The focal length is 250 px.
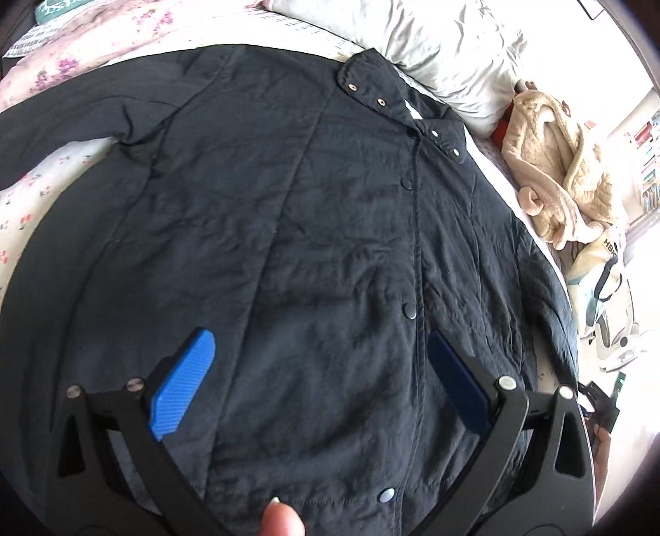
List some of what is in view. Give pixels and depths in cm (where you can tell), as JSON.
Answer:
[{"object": "dark snap-front jacket", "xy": [314, 231], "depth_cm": 20.2}, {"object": "pale pillow", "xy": [433, 54]}]

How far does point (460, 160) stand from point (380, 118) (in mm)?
157

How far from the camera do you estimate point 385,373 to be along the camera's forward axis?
0.572 feet

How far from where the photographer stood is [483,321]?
0.248m

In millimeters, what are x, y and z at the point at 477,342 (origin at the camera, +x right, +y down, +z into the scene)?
(168, 87, 228)

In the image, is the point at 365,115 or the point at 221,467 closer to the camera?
the point at 221,467

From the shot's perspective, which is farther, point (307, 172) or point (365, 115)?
point (365, 115)

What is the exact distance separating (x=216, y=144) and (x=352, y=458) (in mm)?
259

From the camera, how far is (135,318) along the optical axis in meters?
0.118

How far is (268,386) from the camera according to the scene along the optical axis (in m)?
0.140

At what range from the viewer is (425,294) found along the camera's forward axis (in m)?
0.227

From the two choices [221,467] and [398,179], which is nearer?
[221,467]

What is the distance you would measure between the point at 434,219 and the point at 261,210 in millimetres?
192

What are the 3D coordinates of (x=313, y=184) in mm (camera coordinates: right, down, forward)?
(-7, -66, 211)

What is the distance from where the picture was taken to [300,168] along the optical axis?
8.25 inches

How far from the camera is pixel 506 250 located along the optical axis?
323 mm

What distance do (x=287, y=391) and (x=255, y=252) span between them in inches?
3.77

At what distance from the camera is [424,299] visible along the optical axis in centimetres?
22.4
